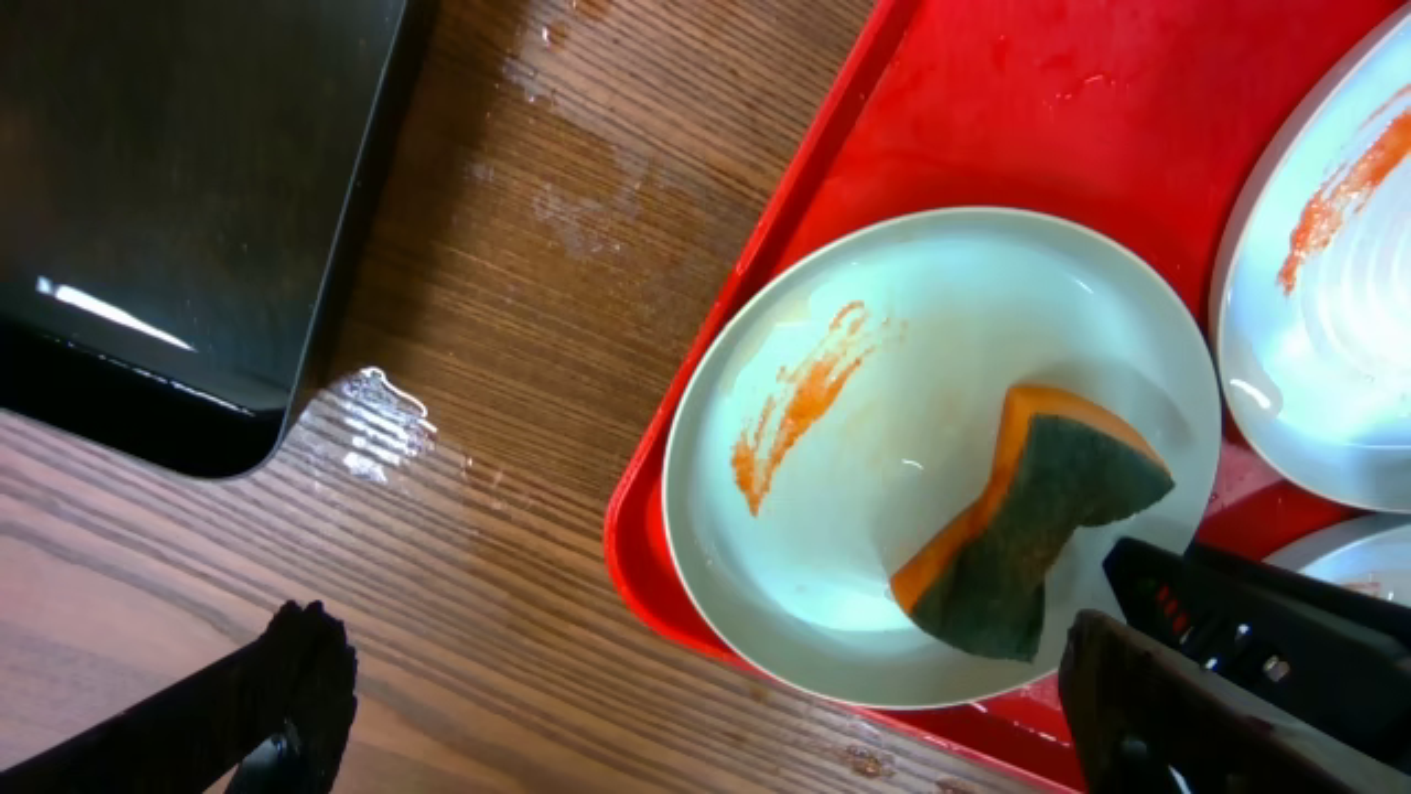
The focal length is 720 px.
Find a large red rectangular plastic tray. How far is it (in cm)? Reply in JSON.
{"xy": [1090, 111], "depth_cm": 21.4}
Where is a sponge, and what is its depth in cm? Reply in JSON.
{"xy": [1081, 475], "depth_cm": 21.9}
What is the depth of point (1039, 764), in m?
0.305
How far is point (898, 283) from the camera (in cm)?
23.0
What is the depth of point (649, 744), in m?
0.304
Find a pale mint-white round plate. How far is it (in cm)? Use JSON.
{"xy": [966, 301], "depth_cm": 23.2}
